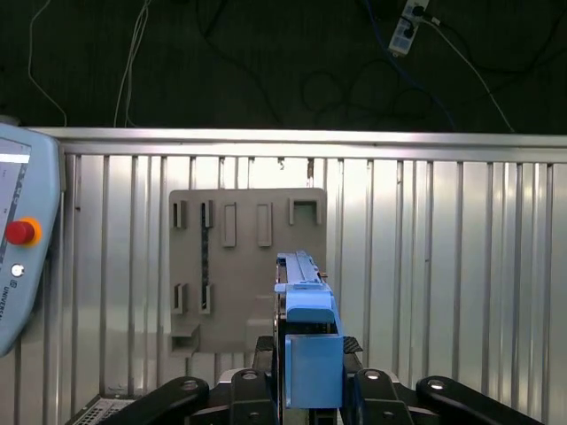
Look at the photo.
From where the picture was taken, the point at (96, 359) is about 18.9 inches away.
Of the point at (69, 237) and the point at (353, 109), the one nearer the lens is the point at (69, 237).
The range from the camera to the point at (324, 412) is 5.1 inches.
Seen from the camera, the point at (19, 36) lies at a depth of 53.2 inches.
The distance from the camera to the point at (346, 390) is 4.8 inches.
